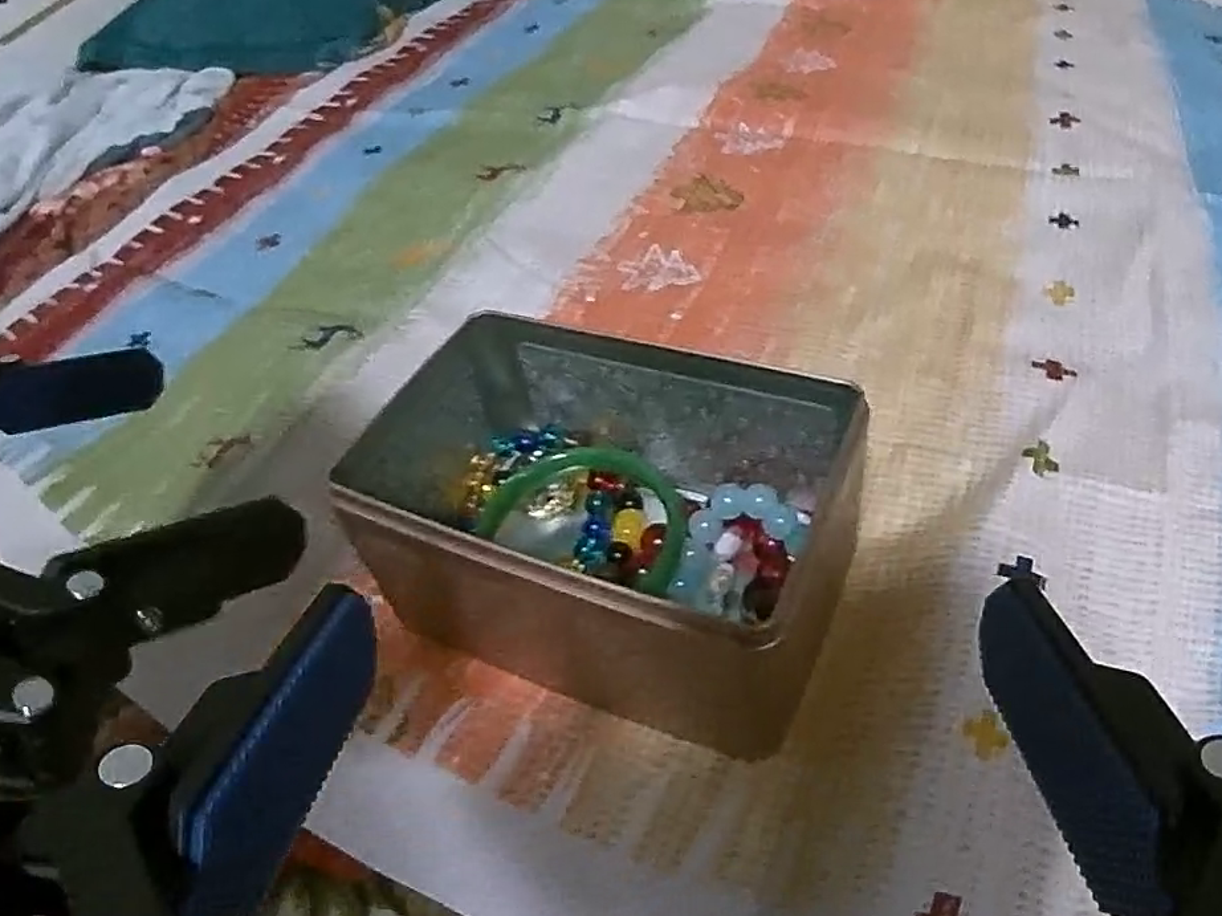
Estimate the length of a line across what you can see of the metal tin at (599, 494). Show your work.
Real size ≈ 11.1 cm
Endpoints: (534, 680), (652, 346)
Size in the image = sqrt((652 - 534)^2 + (680 - 346)^2) = 354 px
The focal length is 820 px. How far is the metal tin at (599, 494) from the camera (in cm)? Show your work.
Depth = focal length * real size / size in the image = 820 * 11.1 / 354 = 25.7 cm
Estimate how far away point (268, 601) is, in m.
0.265
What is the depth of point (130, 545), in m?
0.114
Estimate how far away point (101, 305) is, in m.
0.421
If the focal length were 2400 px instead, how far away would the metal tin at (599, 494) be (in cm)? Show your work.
Depth = focal length * real size / size in the image = 2400 * 11.1 / 354 = 75.3 cm
